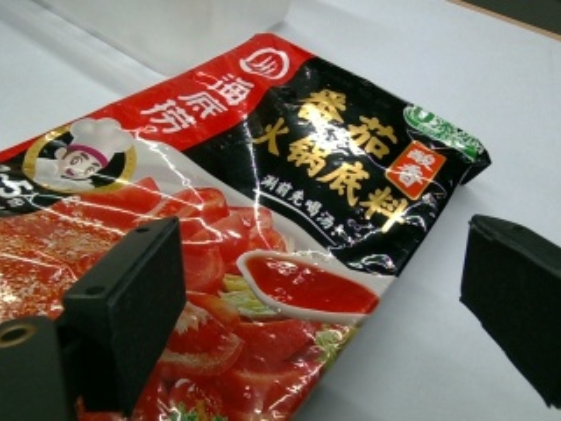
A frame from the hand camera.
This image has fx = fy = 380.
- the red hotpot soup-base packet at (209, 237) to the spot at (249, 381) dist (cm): 5.2
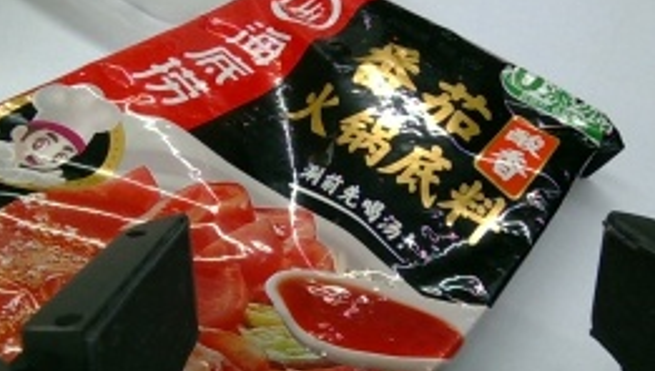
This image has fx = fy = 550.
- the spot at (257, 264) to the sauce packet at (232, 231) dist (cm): 1.2
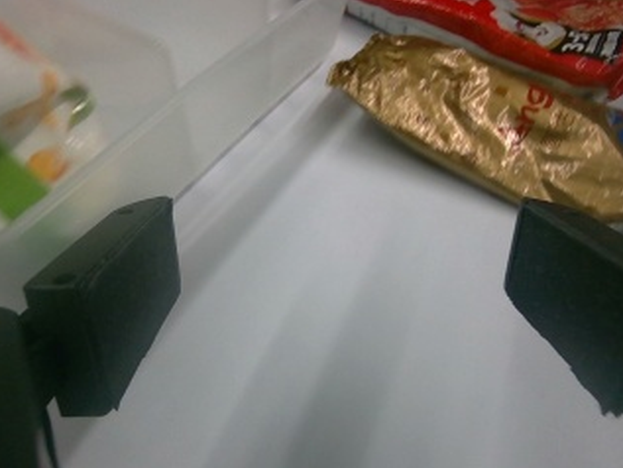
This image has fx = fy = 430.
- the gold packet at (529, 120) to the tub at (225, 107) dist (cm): 13.2
